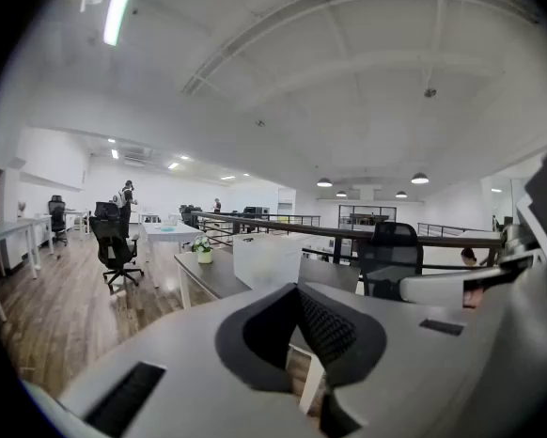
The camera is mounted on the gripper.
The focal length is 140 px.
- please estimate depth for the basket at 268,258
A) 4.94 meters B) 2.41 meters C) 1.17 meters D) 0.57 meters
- D
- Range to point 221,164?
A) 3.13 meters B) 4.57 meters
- A
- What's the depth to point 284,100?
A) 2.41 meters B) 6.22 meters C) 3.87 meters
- A
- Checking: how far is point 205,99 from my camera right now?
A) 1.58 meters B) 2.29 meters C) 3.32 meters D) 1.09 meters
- B
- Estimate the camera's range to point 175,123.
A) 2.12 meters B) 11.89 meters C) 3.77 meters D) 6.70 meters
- A
